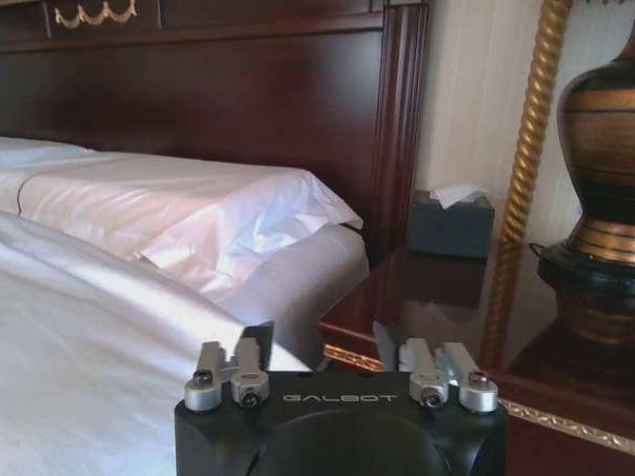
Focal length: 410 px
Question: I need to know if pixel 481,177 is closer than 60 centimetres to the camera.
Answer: No.

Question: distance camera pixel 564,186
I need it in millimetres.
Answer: About 791 millimetres.

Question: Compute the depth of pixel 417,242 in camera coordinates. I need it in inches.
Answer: About 25.5 inches.

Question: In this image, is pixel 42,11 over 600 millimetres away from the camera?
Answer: Yes.

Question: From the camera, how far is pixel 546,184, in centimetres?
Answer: About 80.1 centimetres.

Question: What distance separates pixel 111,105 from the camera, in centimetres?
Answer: About 123.6 centimetres.

